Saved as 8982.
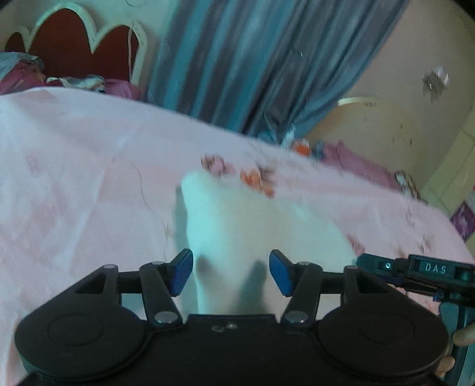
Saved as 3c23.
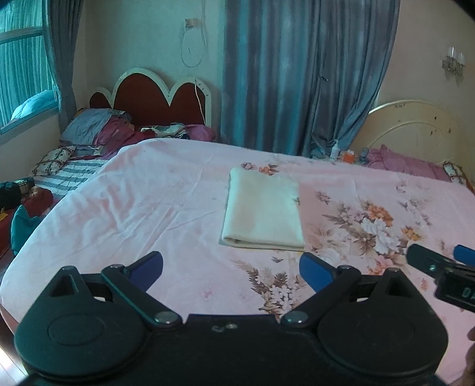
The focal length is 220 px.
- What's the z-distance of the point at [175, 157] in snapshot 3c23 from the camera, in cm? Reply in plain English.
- About 74.6 centimetres from the camera.
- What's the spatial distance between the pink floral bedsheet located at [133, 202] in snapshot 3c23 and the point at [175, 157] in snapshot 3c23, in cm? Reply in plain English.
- Approximately 24.6 centimetres.
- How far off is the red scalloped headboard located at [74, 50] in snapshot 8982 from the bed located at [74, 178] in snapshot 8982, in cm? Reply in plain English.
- Roughly 152.5 centimetres.
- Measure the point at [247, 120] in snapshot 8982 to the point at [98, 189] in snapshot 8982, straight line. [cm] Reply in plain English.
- About 136.0 centimetres apart.
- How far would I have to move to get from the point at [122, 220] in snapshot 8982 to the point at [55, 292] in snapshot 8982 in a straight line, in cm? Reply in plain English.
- Around 10.2 centimetres.
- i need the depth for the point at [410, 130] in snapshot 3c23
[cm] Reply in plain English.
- The camera is 147.4 centimetres from the point at [410, 130] in snapshot 3c23.
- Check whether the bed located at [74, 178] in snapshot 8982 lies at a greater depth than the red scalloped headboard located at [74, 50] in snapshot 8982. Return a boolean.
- False
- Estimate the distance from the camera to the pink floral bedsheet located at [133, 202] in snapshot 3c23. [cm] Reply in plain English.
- Somewhere near 57.0 centimetres.
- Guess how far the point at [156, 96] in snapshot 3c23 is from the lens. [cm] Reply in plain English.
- Roughly 178.5 centimetres.
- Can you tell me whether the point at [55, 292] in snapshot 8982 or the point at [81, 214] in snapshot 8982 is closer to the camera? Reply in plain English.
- Pretty sure it's the point at [55, 292] in snapshot 8982.
